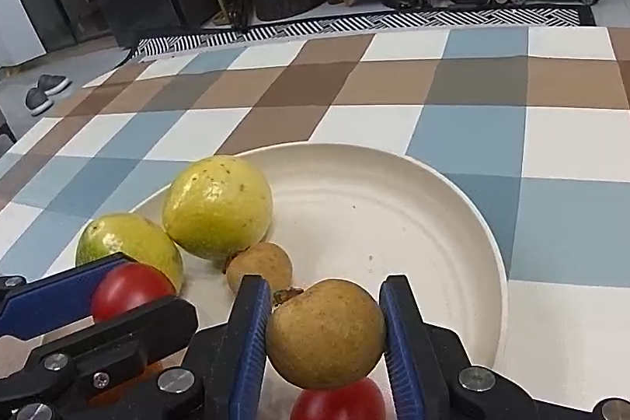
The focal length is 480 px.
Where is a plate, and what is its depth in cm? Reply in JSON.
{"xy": [363, 217], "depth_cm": 22.3}
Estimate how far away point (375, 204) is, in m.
0.22
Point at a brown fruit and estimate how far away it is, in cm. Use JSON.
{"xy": [324, 340], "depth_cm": 10.1}
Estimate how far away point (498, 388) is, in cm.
7.5
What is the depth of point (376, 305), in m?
0.11
